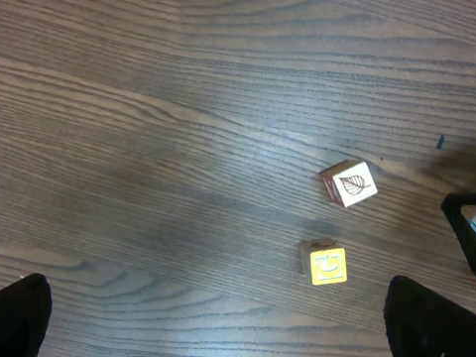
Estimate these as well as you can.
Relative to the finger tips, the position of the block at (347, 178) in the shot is higher.
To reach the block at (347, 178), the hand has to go right.
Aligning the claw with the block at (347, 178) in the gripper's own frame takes 11.1 cm right and 4.5 cm down.
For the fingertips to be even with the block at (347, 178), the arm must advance 16.9 cm.
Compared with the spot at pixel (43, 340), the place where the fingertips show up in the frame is higher.
